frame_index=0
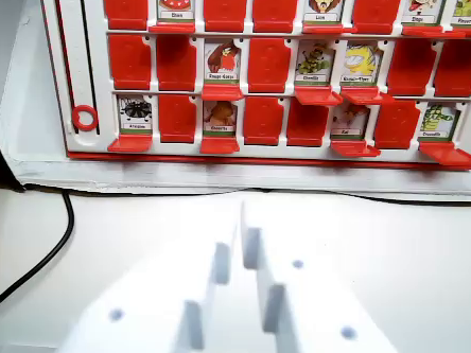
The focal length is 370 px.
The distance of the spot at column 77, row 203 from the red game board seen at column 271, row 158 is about 16.0 centimetres.
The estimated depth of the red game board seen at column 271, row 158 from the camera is 29.0 centimetres.
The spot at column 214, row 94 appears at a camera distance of 24.9 centimetres.
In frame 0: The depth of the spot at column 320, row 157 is 28.8 centimetres.
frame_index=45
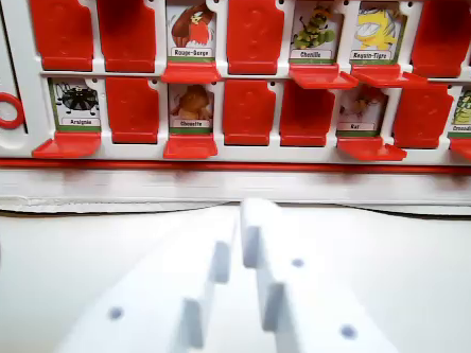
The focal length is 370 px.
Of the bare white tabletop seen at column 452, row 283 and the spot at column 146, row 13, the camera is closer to the spot at column 146, row 13.
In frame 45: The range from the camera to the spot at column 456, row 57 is 20.4 centimetres.
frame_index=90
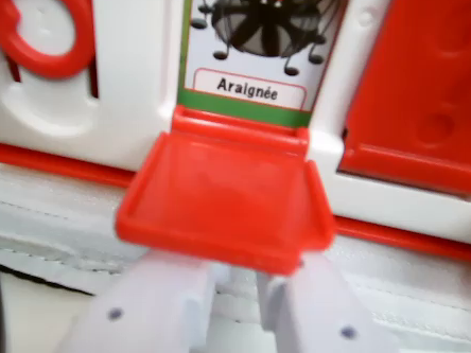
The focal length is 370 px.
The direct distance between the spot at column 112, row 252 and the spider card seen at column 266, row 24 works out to 6.1 centimetres.
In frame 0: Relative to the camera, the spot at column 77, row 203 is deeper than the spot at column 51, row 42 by 4.7 centimetres.
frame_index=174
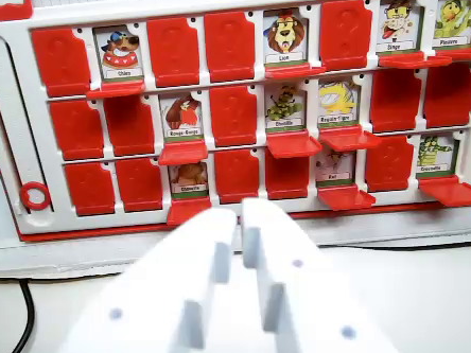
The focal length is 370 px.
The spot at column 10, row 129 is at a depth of 21.4 centimetres.
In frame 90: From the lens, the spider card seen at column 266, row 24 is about 6.5 centimetres away.
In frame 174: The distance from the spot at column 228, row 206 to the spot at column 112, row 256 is 8.9 centimetres.
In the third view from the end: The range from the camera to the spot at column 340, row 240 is 22.9 centimetres.
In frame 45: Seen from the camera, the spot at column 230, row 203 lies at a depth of 22.7 centimetres.
